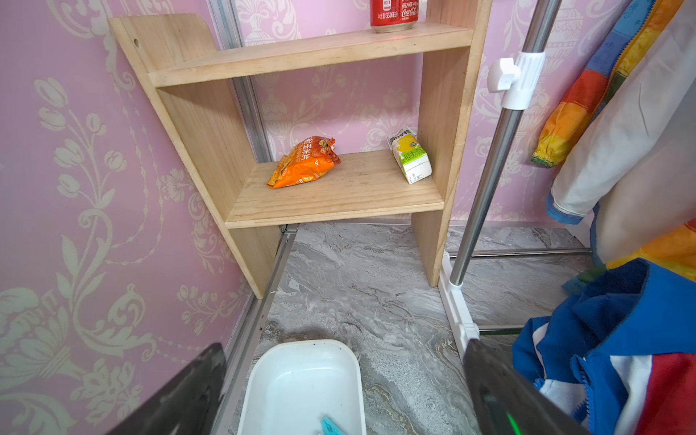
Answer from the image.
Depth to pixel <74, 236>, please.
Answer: Roughly 248 mm.
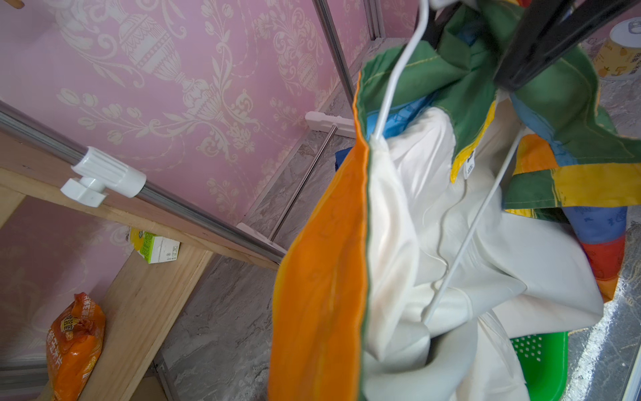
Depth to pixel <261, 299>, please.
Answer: Roughly 529 mm.
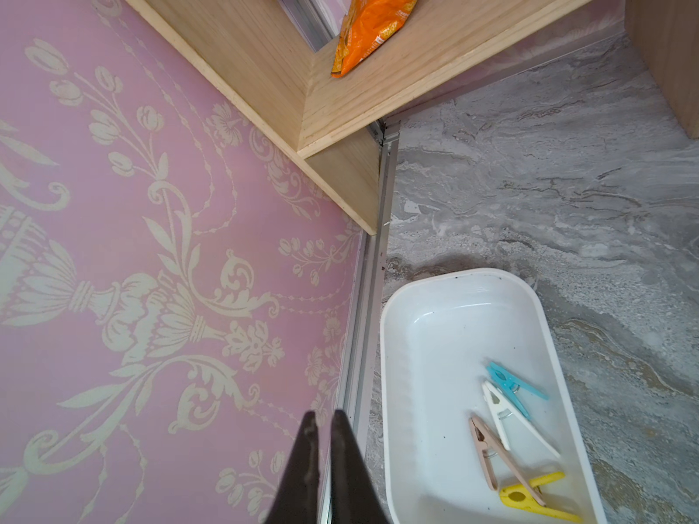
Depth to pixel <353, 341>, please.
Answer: Roughly 481 mm.
